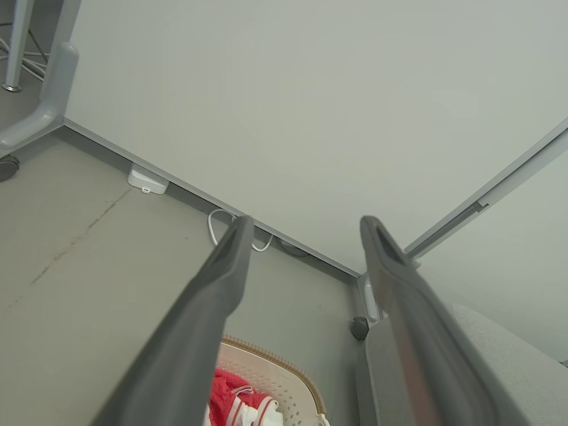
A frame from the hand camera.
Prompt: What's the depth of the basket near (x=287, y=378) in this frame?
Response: 0.493 m.

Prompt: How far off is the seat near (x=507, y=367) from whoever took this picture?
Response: 0.476 m.

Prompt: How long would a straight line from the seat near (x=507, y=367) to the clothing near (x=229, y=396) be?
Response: 0.485 m.

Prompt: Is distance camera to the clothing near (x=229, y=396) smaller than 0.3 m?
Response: No.

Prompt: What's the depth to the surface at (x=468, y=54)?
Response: 0.532 m.

